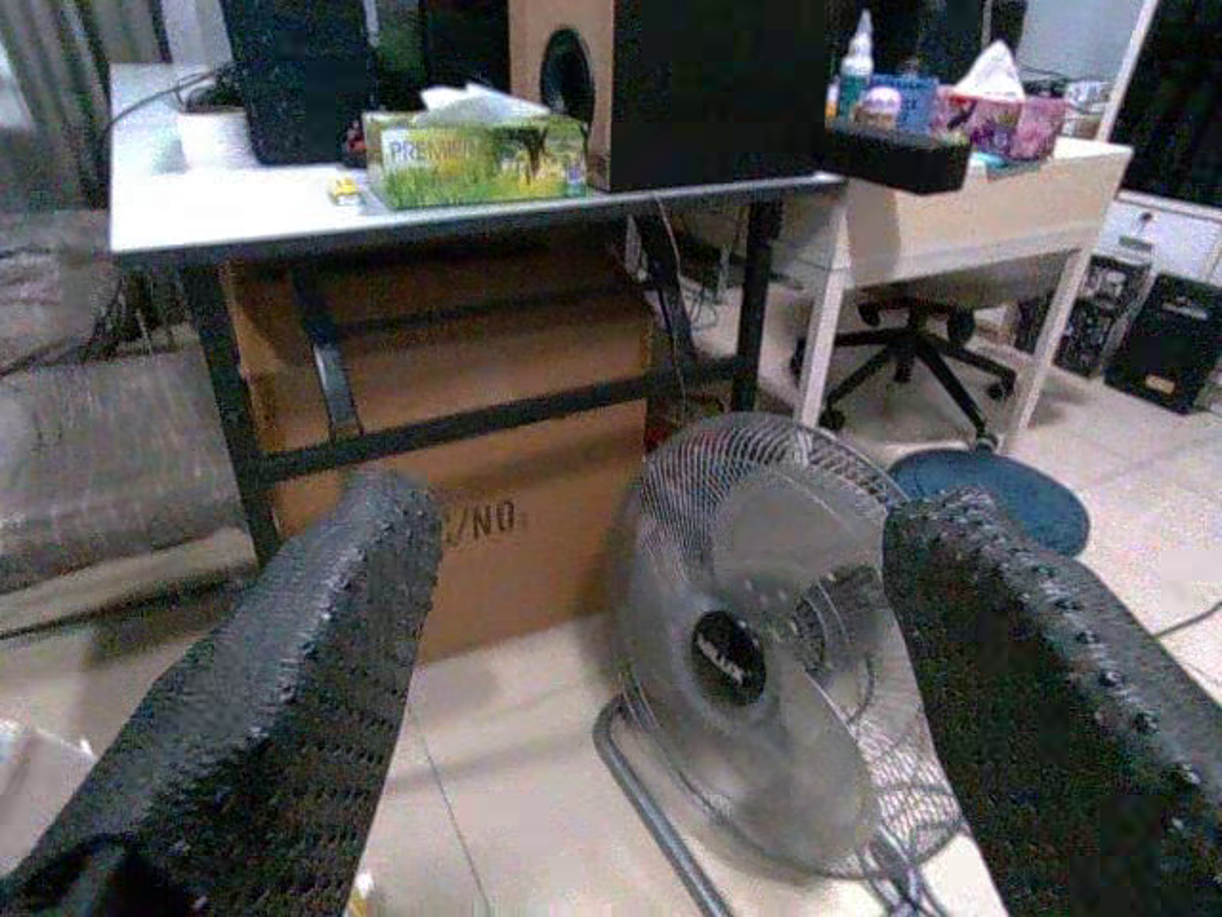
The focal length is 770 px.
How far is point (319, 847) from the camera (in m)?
0.07
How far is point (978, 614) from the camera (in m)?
0.08
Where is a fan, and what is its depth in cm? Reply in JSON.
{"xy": [770, 686], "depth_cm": 74.0}
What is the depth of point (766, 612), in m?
0.78
